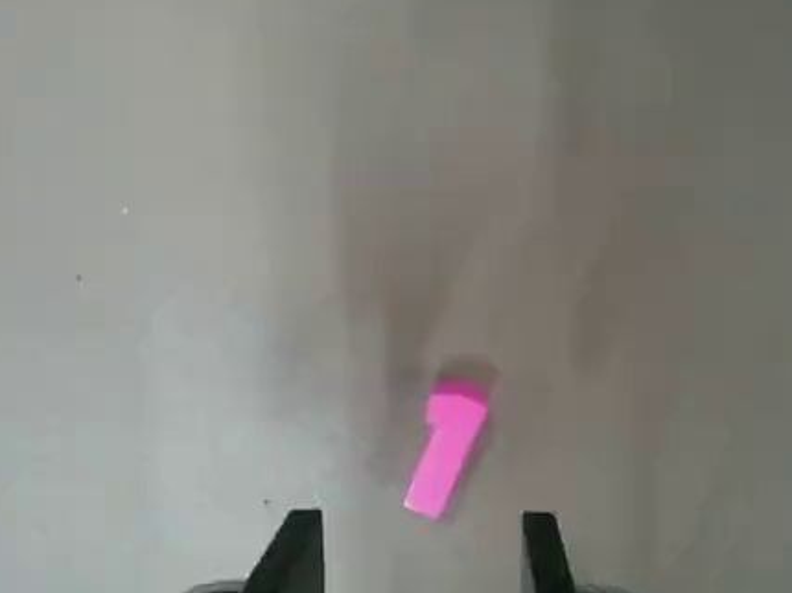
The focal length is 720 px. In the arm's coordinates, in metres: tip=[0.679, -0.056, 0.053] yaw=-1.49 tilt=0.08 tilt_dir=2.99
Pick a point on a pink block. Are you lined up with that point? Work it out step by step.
Pink block: pixel (455, 409)
Spot straight below the gripper: (437, 467)
Gap right in the picture ≈ 0.005 m
Gap up in the picture ≈ 0.018 m
Picture right, in the arm's axes = (cos(yaw), sin(yaw)) = (cos(-1.49), sin(-1.49)) = (0.081, -0.997)
Picture up, in the arm's axes = (-sin(yaw), cos(yaw)) = (0.997, 0.081)
Move = gap right × picture right + gap up × picture up = 0.005 × (0.081, -0.997) + 0.018 × (0.997, 0.081) = (0.018, -0.004) m
New position = tip + move = (0.679, -0.056) + (0.018, -0.004) = (0.697, -0.060) m
Distance to move = √(0.018² + (-0.004)²) = 0.018 m
Lined up (within 0.02 m)? 0.018 < 0.02, so yes
